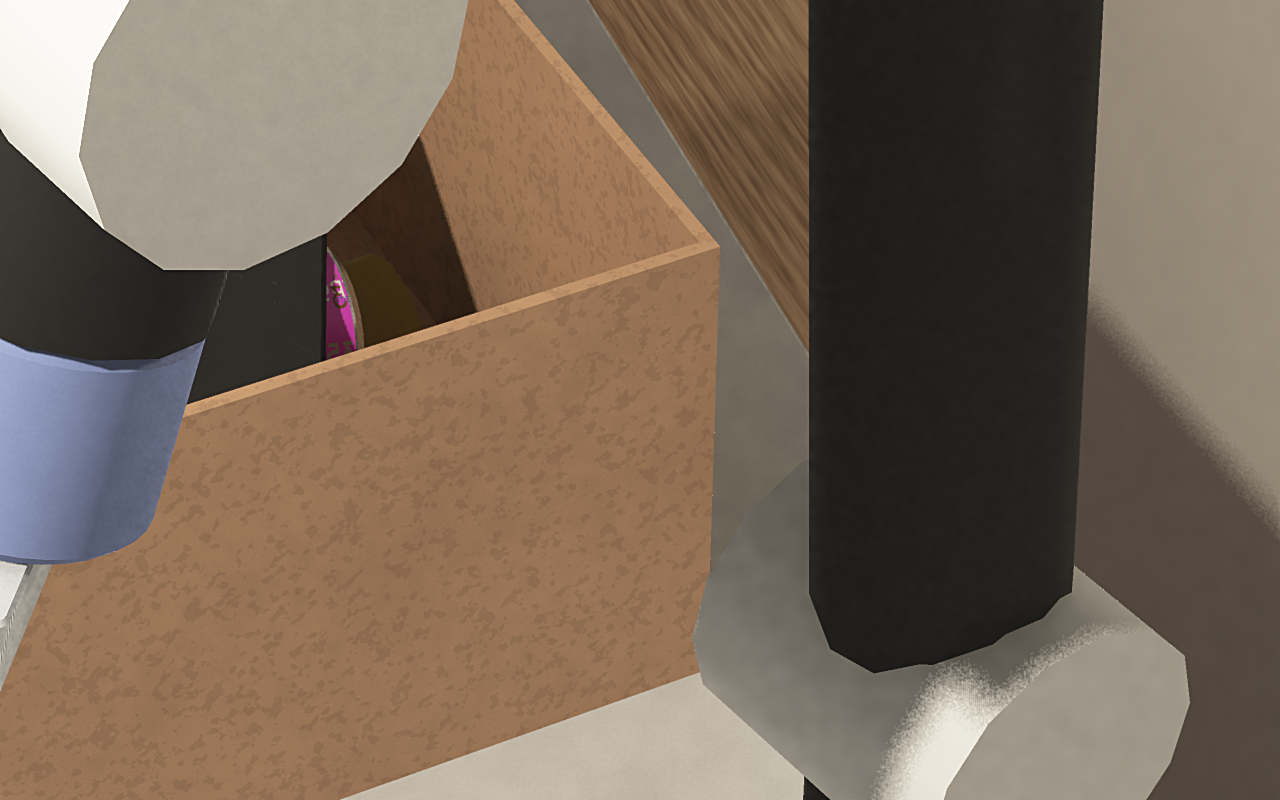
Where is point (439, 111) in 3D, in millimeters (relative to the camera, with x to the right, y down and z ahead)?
(-65, -94, 1518)

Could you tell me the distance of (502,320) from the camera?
1.327 meters

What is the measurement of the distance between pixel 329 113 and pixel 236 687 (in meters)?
0.521

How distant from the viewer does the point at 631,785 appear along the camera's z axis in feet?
4.671

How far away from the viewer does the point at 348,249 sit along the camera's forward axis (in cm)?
161.3

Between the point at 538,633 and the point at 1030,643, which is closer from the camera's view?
the point at 1030,643

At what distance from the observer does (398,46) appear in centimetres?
86.9

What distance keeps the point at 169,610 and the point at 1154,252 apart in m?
0.696

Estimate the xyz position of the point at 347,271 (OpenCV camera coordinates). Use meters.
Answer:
(-0.094, -0.041, 1.511)

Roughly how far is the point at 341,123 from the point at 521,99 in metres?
0.579

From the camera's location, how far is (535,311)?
4.368 feet

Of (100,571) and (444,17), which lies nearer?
(444,17)

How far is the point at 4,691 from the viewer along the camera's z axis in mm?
1322

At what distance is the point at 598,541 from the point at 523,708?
0.064 meters

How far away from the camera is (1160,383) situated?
76.81 inches

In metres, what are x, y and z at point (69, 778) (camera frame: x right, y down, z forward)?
(-0.165, 0.110, 1.356)

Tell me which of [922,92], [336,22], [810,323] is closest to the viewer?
[336,22]

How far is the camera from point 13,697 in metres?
1.326

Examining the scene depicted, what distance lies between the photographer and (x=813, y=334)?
1097 millimetres

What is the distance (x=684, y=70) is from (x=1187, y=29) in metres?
0.912

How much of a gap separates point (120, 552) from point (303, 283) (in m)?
0.137

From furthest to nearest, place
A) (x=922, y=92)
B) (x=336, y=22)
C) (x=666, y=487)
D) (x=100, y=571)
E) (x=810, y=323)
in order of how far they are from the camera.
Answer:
(x=666, y=487)
(x=100, y=571)
(x=810, y=323)
(x=922, y=92)
(x=336, y=22)

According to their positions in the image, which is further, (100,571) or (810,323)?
(100,571)
